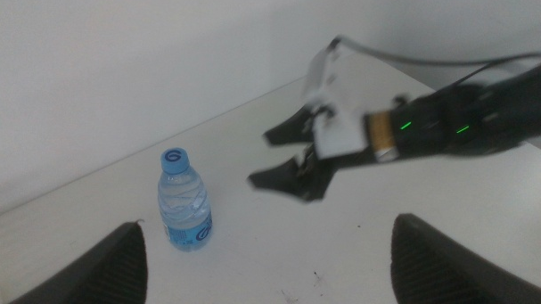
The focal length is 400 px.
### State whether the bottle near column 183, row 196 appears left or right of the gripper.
Hmm, left.

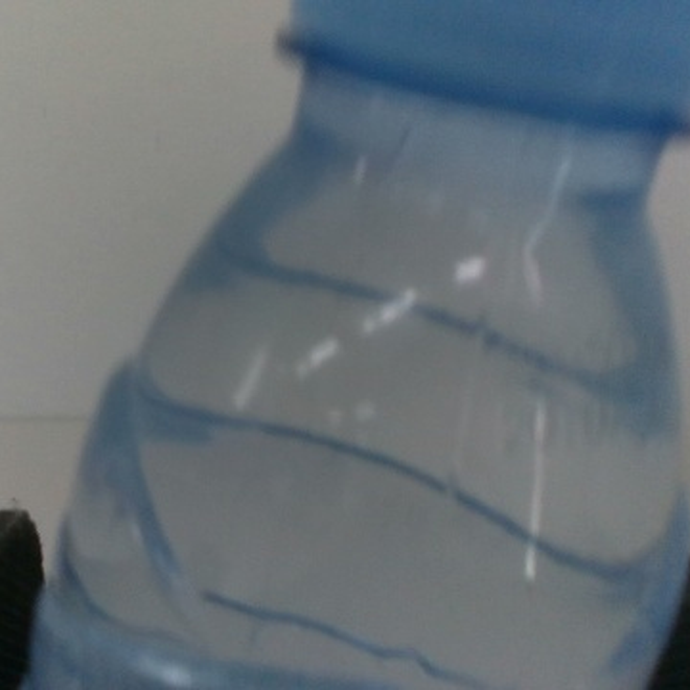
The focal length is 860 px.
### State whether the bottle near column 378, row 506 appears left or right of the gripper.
Hmm, right.

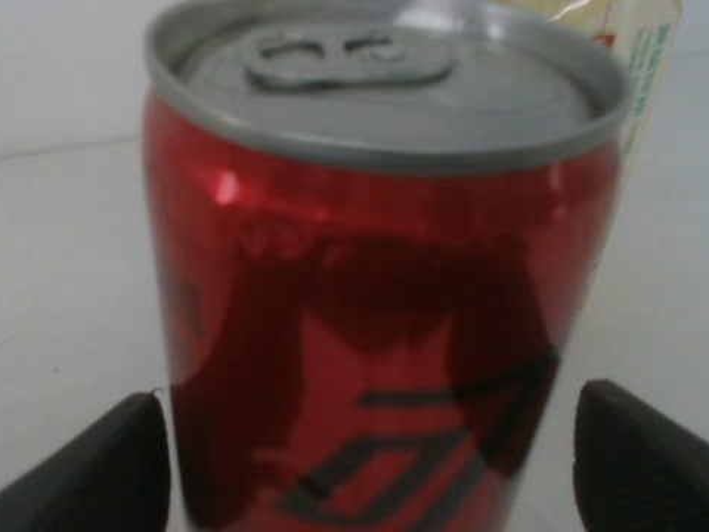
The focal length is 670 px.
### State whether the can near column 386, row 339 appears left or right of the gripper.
Hmm, right.

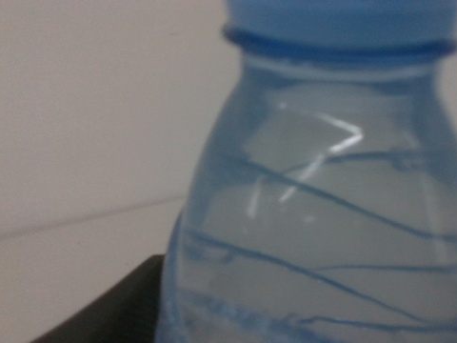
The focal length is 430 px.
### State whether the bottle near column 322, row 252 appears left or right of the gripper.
Hmm, right.

